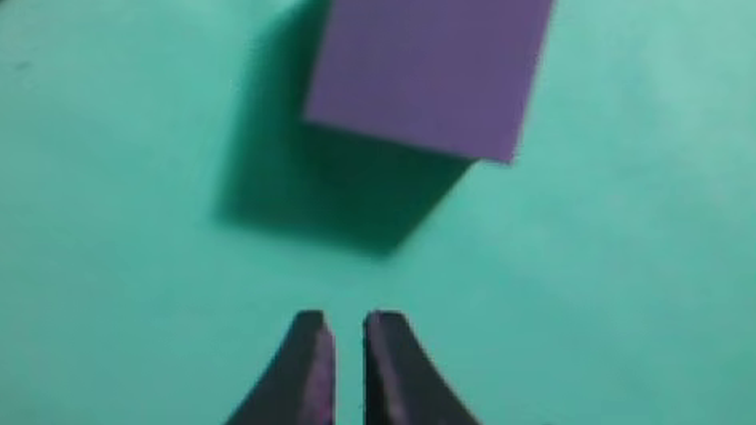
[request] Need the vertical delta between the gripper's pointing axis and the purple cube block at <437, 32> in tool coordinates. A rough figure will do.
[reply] Up: 0.02 metres.
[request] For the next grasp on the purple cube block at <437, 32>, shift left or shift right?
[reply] Right.
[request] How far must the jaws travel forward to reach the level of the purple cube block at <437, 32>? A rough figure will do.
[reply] 0.08 metres.
